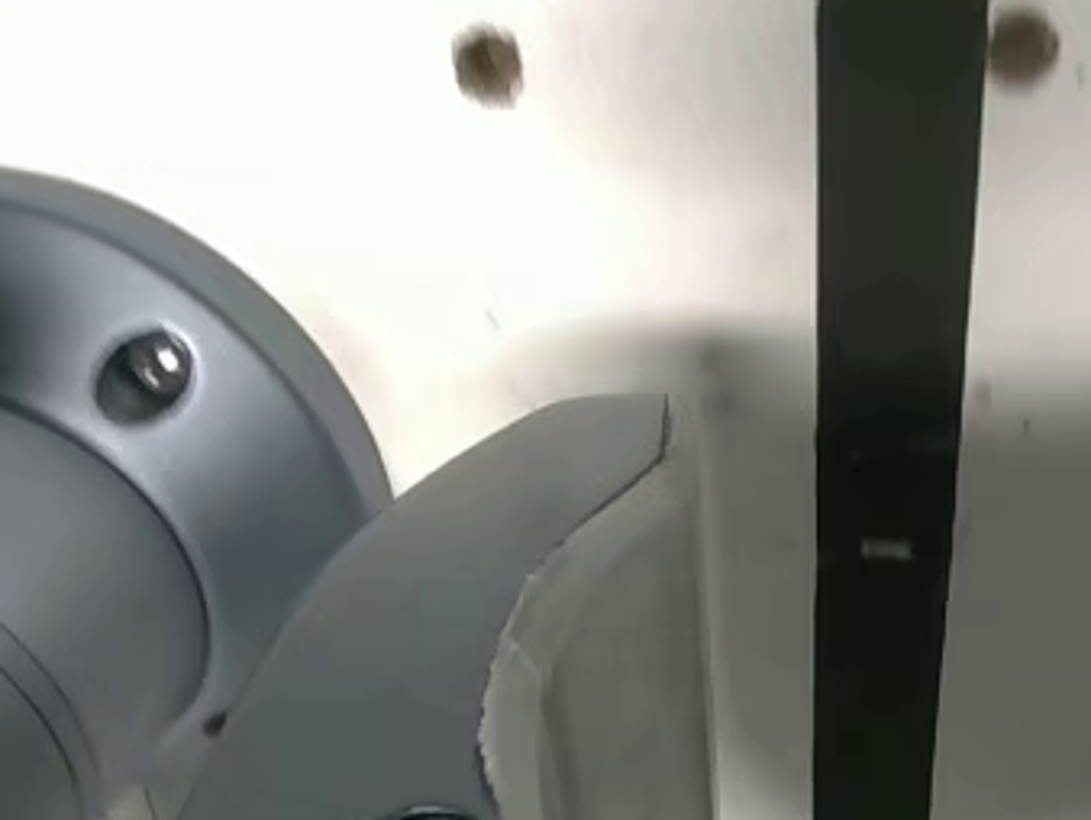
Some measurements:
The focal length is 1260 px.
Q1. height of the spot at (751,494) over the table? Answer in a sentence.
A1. Relative to the table, the height of the spot at (751,494) is 0.0 cm.

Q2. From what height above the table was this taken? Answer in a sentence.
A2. The lens's height over the table is 15.8 cm.

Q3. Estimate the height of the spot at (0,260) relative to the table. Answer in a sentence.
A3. The spot at (0,260) is 1.5 cm above the table.

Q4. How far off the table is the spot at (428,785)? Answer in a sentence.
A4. The spot at (428,785) is 10.4 cm above the table.

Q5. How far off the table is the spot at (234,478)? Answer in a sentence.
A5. Relative to the table, the height of the spot at (234,478) is 1.7 cm.

